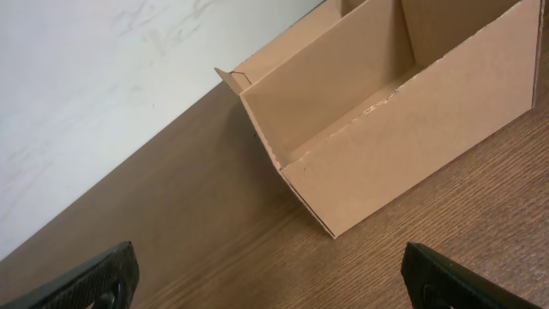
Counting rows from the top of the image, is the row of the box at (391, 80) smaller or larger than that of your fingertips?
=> The row number is smaller for the box at (391, 80).
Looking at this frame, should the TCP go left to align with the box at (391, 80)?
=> No.
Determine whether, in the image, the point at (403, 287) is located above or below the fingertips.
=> In the image, the point at (403, 287) is below the fingertips.
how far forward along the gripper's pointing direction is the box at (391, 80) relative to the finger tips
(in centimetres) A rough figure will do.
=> The box at (391, 80) is 27 centimetres ahead.
